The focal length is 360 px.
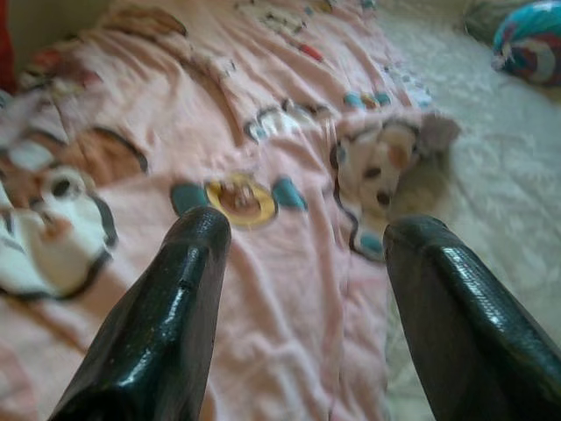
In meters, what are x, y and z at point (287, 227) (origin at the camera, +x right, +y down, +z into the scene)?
(0.007, 0.019, 0.365)

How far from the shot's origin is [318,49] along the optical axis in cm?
77.7

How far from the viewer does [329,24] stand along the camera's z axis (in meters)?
0.914

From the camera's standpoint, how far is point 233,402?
0.253 m

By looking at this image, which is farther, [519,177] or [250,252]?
[519,177]

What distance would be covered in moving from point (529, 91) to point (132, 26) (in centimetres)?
94.6

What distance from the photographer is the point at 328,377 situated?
0.932ft

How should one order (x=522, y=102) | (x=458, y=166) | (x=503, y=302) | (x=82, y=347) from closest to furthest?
(x=503, y=302)
(x=82, y=347)
(x=458, y=166)
(x=522, y=102)

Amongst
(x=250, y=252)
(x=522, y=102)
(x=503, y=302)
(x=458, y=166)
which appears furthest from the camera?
(x=522, y=102)

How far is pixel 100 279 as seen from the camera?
261 mm

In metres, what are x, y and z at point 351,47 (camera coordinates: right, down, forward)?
(0.168, -0.381, 0.829)

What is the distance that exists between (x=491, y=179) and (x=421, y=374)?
60.1cm

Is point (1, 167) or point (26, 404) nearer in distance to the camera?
point (26, 404)

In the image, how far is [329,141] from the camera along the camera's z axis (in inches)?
18.27

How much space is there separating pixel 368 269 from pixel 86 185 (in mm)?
312

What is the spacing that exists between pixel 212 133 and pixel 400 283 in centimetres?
42.4

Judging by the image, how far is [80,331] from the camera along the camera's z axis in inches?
9.36

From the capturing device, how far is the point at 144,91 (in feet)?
1.702

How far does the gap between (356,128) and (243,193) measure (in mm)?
181

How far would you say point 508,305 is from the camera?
2.38 inches

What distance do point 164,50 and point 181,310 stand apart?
0.662 meters

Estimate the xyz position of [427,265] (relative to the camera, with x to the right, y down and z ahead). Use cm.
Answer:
(3.1, 1.2, 7.5)
